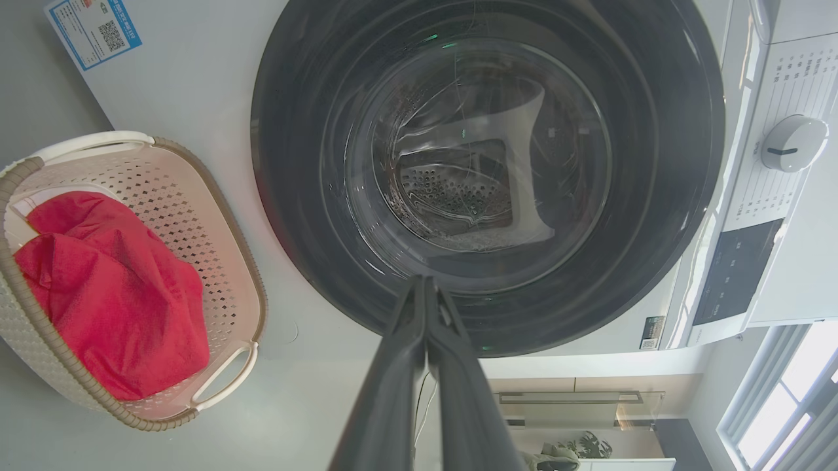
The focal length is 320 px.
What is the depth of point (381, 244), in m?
0.419
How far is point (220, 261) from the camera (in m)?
0.420
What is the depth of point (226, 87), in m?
0.322
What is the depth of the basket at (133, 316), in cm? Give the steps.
True size ≈ 28.8 cm
Opposite edges: (133, 132), (133, 426)
Size in pixels = 426 − 132 = 294 px
Distance from the camera = focal length × true size / size in pixels = 320 × 28.8 / 294 = 31.3 cm
